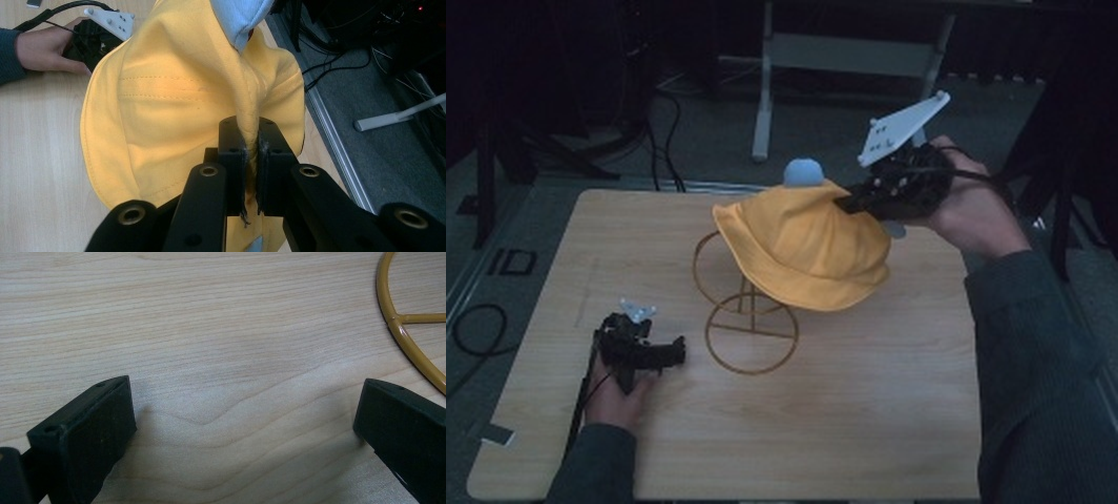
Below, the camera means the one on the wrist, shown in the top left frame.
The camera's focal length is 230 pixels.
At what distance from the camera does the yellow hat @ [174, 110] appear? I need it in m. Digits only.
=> 0.129
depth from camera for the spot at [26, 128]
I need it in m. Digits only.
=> 0.369
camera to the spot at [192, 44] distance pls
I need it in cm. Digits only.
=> 10.0
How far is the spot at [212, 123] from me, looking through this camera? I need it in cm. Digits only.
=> 12.9
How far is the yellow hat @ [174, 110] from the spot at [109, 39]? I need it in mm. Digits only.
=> 297
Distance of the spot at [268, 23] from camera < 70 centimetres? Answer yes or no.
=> No
